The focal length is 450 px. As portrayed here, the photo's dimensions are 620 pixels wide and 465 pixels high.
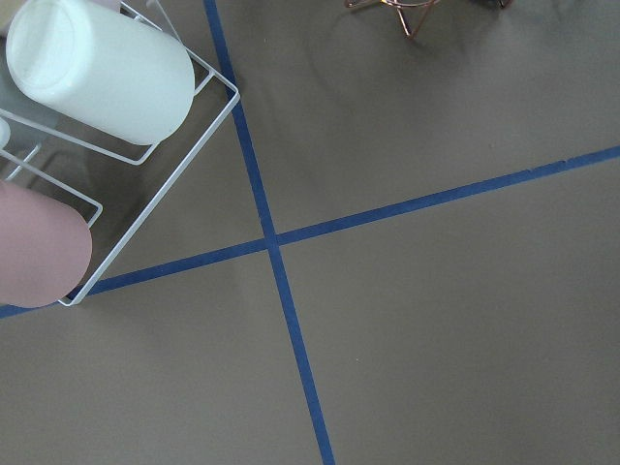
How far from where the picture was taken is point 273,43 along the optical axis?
392 mm

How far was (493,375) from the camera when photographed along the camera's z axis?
0.388m

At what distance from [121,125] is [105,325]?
7.32 inches

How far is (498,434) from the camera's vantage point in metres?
0.386

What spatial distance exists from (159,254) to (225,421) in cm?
15.2

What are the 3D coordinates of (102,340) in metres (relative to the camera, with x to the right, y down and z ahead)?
(-0.175, 0.088, 0.378)

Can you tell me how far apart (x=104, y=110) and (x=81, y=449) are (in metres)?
0.285

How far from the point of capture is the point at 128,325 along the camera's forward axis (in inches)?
14.93

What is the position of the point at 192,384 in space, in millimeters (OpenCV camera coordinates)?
(-99, 125, 379)

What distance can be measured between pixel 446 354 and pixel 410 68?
0.250 meters

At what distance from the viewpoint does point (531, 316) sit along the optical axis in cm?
39.0

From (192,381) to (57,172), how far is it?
21.0 cm

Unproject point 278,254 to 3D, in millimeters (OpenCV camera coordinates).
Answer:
(-27, 16, 385)

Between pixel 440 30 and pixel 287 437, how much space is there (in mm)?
376

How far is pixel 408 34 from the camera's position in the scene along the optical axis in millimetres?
394

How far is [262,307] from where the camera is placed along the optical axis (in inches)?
15.09

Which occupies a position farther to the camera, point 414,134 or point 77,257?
point 414,134

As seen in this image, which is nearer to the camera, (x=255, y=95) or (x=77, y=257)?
(x=77, y=257)

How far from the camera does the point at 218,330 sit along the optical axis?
38.1 cm

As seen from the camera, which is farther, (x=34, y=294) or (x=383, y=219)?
(x=383, y=219)

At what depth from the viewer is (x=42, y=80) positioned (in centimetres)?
23.1
